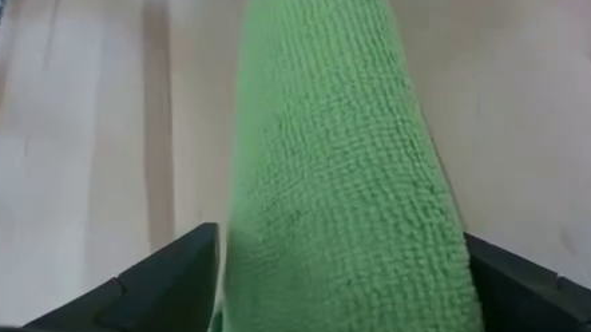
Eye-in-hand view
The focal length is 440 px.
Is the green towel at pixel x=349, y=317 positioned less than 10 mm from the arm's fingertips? Nope
